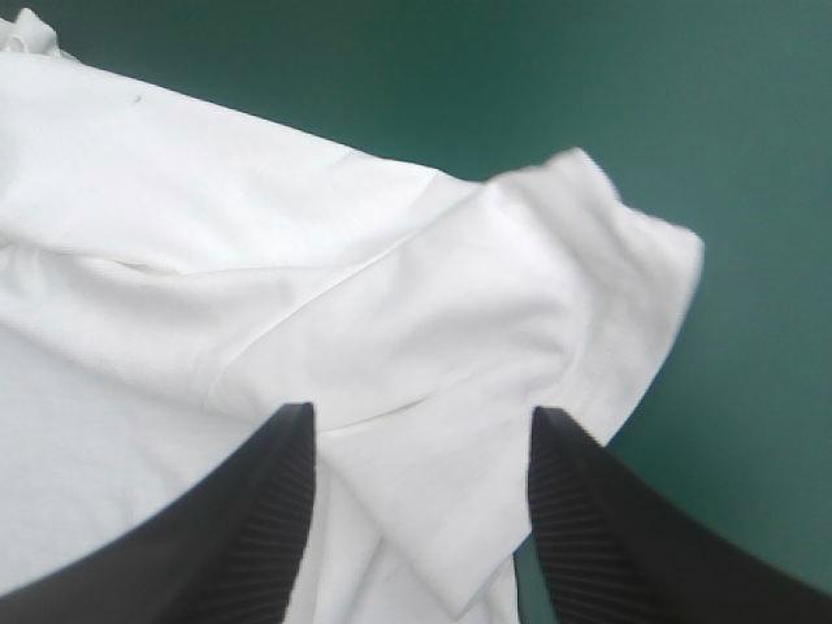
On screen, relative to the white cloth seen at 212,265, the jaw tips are lower.
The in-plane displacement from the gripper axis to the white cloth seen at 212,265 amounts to 9.6 cm to the left and 2.6 cm down.
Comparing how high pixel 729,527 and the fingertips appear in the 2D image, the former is lower.
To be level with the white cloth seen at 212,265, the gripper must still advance 18.0 cm.
